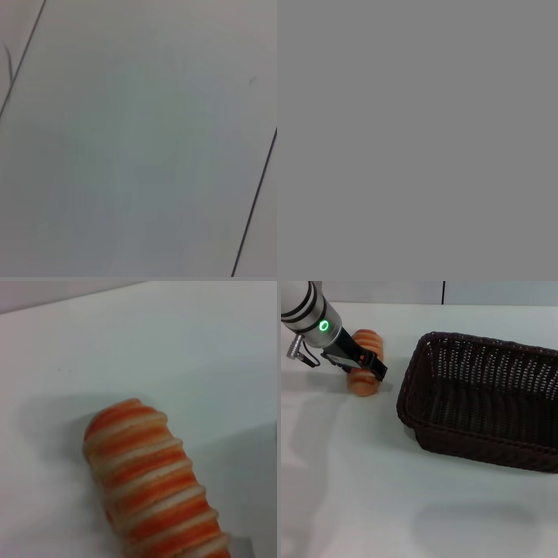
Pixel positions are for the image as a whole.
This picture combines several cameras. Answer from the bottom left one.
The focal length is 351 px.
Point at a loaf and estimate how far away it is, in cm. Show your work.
Position in the image: (149, 483)
Edges: (105, 512), (192, 471)
Span in pixels = √((192 − 105)² + (512 − 471)²) = 96 px
True span ≈ 6.1 cm
Depth = focal length × true span / span in pixels = 351 × 6.1 / 96 = 22.3 cm
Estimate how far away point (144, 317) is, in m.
0.31
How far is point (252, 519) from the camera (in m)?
0.25
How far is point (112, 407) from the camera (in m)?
0.23
